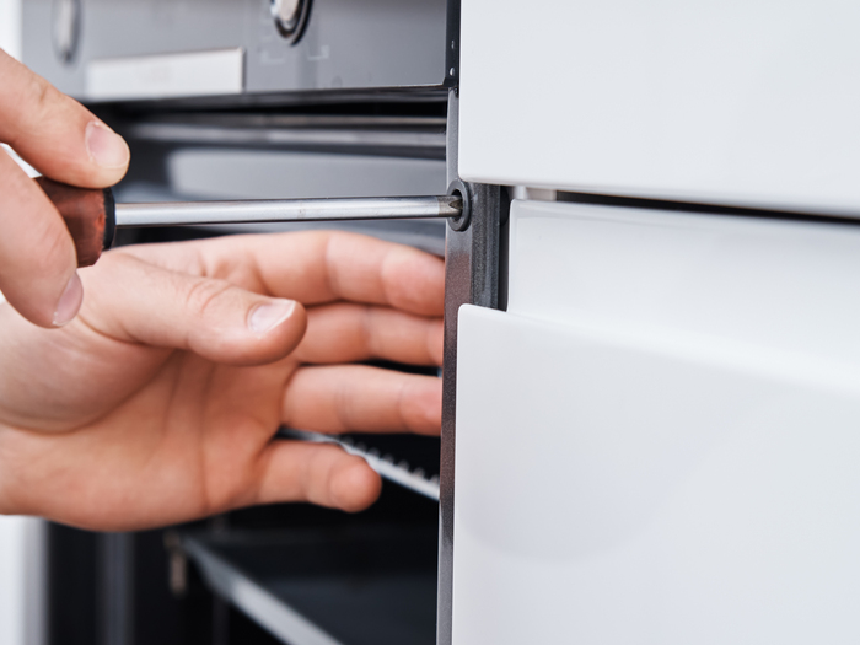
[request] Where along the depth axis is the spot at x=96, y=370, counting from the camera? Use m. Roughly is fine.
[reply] Around 0.69m.
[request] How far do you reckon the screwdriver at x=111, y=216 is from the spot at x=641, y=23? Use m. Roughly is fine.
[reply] Around 0.16m.
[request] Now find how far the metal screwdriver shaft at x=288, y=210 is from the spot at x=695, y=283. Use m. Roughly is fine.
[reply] Around 0.12m.
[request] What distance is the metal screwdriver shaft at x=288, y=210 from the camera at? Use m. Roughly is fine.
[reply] Around 0.50m.
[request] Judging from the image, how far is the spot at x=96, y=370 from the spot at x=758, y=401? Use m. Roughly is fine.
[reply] Around 0.33m.
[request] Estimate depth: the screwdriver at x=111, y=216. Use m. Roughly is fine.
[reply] Around 0.48m.
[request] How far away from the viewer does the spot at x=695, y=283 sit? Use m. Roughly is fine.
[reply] Around 0.45m.
